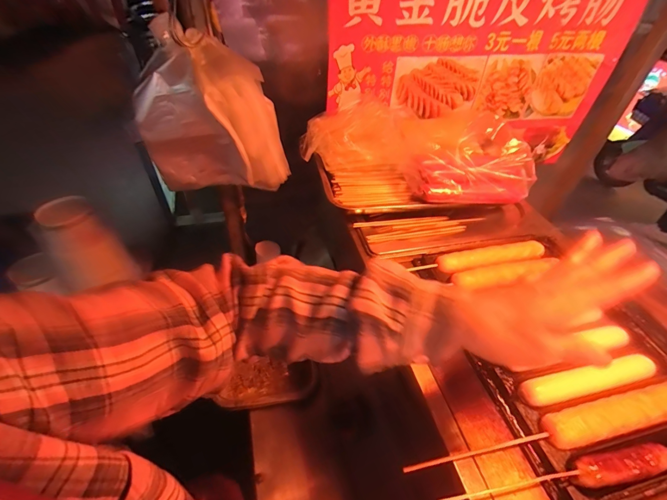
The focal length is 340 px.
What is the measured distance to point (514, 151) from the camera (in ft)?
1.739

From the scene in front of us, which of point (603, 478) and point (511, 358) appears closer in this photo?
point (511, 358)

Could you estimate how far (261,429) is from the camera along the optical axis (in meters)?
0.559

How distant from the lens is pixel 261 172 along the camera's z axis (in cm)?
51.2

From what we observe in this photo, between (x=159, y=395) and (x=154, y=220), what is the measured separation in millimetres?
1831

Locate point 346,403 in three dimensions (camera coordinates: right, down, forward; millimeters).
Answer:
(21, 240, 523)

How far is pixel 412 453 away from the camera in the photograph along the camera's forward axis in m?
0.519

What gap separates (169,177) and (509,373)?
0.535 meters

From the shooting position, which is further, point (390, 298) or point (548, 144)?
point (548, 144)

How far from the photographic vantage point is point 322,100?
0.654 m

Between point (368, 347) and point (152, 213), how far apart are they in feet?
6.062

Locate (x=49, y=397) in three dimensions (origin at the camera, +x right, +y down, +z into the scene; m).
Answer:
(-0.148, 0.077, 0.174)

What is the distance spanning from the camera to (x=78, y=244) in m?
0.630

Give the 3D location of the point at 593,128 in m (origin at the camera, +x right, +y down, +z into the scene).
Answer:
(0.612, -0.286, 0.789)

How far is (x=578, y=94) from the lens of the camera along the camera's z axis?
0.722m

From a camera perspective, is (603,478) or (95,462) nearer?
(95,462)

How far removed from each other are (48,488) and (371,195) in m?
0.484

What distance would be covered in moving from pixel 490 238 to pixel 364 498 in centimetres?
44.2

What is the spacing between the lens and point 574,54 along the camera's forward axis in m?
0.664

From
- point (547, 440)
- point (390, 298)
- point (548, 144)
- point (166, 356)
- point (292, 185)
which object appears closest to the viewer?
point (166, 356)

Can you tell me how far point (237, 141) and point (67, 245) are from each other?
0.407 meters

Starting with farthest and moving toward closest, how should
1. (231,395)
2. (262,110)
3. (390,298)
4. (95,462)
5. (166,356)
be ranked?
(231,395) > (262,110) > (390,298) > (166,356) > (95,462)

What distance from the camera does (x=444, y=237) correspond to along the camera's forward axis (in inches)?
20.75
